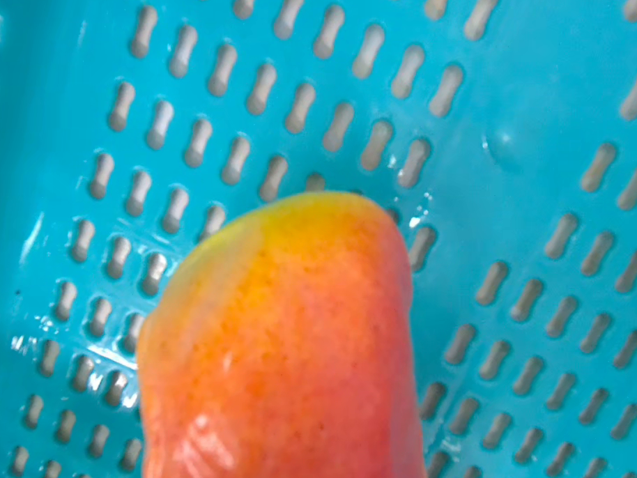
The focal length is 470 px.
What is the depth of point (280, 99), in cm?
9.9
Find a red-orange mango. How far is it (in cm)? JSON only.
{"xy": [281, 391], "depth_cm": 6.8}
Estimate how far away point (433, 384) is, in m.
0.12
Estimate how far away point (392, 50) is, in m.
0.10
